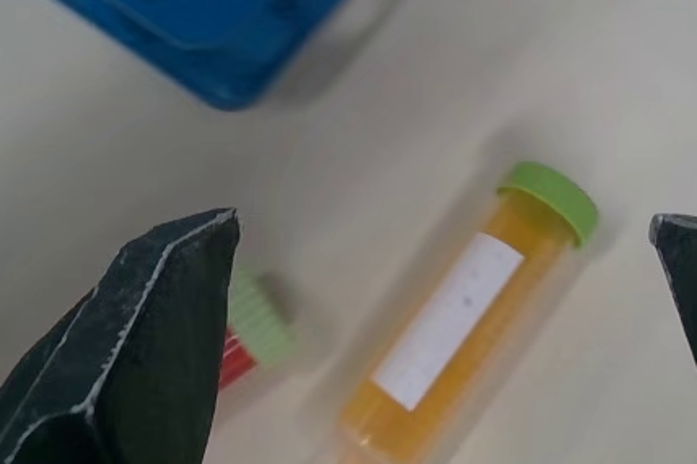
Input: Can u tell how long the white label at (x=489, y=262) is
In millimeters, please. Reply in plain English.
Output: Around 59 mm, longest side.
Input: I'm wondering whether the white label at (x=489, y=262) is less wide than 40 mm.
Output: Yes
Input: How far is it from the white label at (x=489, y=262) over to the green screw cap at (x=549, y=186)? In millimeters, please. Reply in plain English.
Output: About 33 mm, straight-line.
